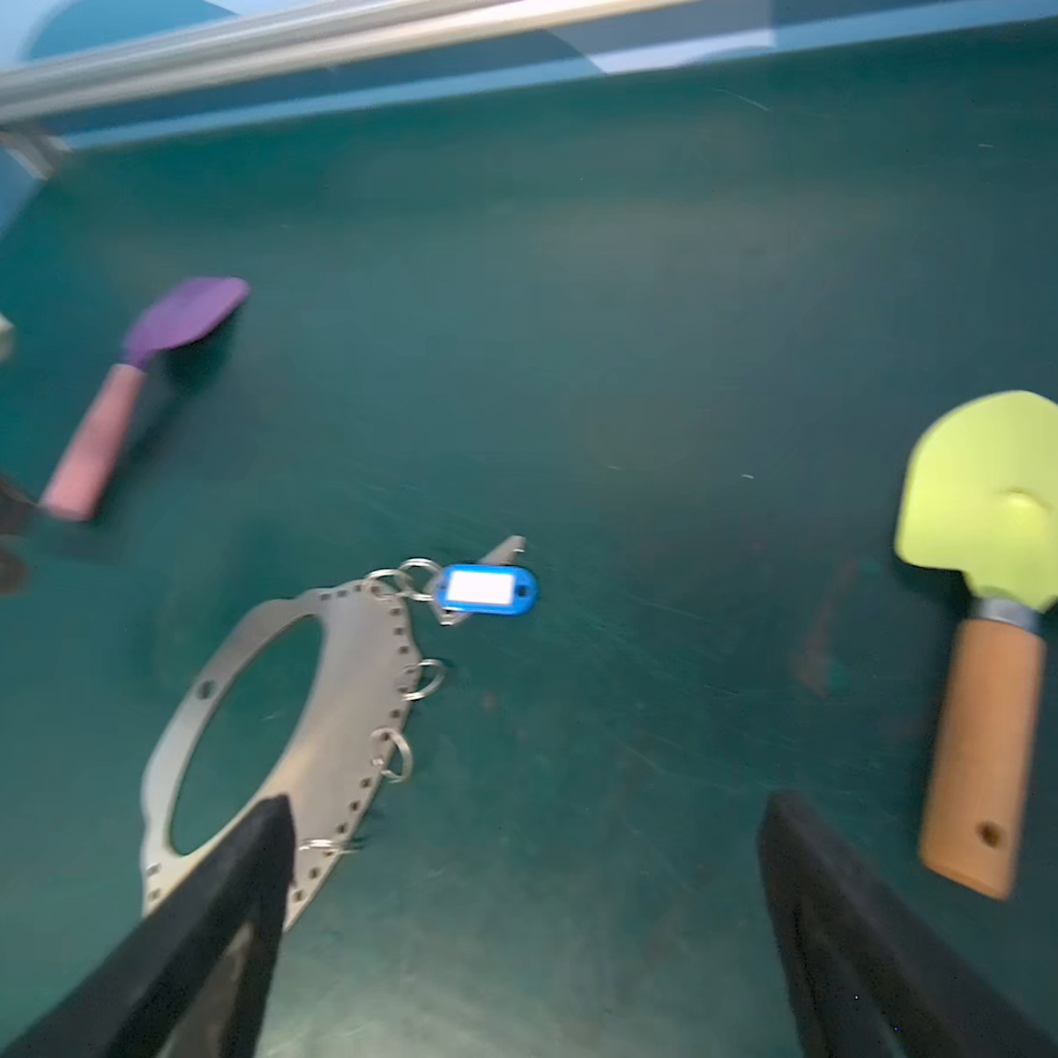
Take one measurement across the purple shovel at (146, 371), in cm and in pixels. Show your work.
Real size: about 19.8 cm
Edge pixels: (48, 511), (213, 277)
Size in the image = sqrt((213 - 48)^2 + (511 - 277)^2) = 286 px
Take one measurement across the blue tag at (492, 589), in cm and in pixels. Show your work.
Real size: about 4.8 cm
Edge pixels: (439, 587), (536, 592)
Size in the image = sqrt((536 - 439)^2 + (592 - 587)^2) = 97 px
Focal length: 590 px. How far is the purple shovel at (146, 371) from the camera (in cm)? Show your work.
Distance = focal length * real size / size in the image = 590 * 19.8 / 286 = 40.8 cm
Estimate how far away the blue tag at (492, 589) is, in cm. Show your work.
Distance = focal length * real size / size in the image = 590 * 4.8 / 97 = 29.2 cm
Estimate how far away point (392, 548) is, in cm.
31.4
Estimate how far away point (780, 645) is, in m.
0.24
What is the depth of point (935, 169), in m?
0.33
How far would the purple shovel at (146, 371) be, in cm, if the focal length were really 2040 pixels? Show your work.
Distance = focal length * real size / size in the image = 2040 * 19.8 / 286 = 141.2 cm
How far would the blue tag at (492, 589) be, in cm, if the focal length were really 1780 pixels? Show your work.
Distance = focal length * real size / size in the image = 1780 * 4.8 / 97 = 88.1 cm
